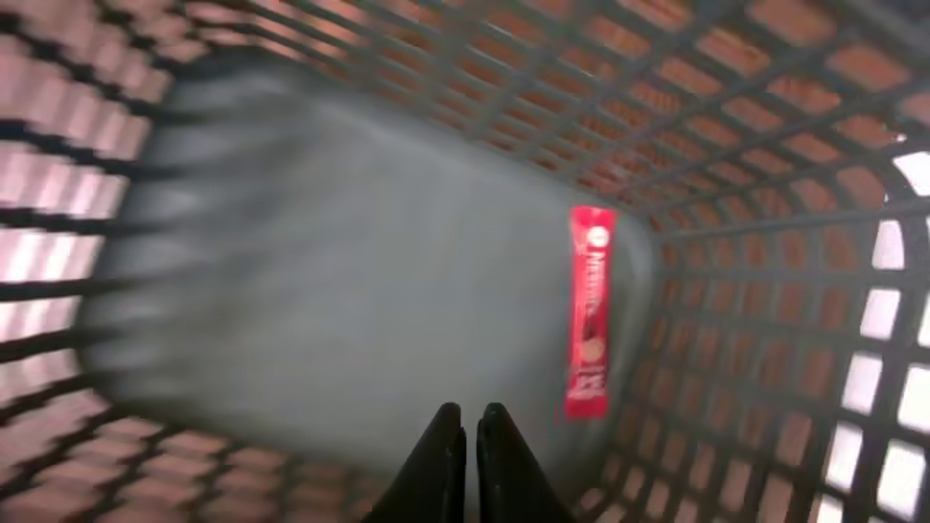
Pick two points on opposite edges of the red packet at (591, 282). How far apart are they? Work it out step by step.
True span ≈ 15.4 cm
Edge pixels: (588, 418), (593, 208)
Span in pixels = √((593 − 588)² + (418 − 208)²) = 210 px
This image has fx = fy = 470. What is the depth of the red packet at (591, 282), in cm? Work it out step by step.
Distance = focal length × true span / span in pixels = 470 × 15.4 / 210 = 34.5 cm
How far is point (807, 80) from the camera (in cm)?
16.7
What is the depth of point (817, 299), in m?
0.234
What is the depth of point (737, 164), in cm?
23.6
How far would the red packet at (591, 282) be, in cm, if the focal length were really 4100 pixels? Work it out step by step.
Distance = focal length × true span / span in pixels = 4100 × 15.4 / 210 = 300.7 cm
